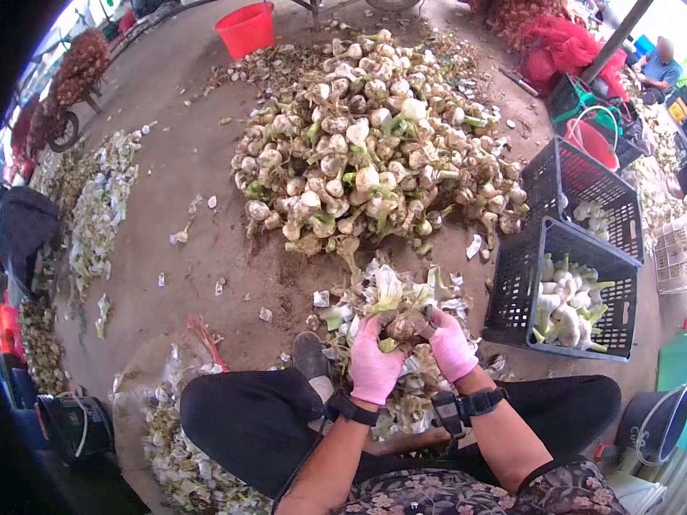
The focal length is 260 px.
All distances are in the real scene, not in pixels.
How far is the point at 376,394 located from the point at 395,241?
0.449 meters

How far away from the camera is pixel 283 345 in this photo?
669mm

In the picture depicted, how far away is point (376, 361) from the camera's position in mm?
337

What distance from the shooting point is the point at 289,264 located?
2.357 feet

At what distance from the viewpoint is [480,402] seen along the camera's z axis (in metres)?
0.283

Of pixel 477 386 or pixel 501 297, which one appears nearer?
pixel 477 386

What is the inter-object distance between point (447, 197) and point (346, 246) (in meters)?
0.321

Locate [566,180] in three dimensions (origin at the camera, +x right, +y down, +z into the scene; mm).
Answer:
(760, -272, 639)

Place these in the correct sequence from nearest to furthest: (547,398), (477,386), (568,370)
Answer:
(477,386), (547,398), (568,370)

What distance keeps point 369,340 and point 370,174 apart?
1.201 feet

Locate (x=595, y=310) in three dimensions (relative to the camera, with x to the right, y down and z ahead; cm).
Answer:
(68.8, 15.7, 46.5)

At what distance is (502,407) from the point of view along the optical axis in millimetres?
275

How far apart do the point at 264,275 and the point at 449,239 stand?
53.3 centimetres

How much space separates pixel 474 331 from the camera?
63.0cm

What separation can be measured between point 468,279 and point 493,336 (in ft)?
0.567

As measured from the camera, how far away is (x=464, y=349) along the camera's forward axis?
1.050 ft

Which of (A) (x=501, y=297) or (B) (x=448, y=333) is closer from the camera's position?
(B) (x=448, y=333)

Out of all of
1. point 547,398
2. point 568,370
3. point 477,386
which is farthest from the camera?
point 568,370

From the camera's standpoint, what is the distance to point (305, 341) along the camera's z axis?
2.071ft

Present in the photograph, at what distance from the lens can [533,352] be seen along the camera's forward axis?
585mm

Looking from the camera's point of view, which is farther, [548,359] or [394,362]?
[548,359]

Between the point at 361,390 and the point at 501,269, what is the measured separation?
1.768 ft

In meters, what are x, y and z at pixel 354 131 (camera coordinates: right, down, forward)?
(0.018, -0.291, 0.561)
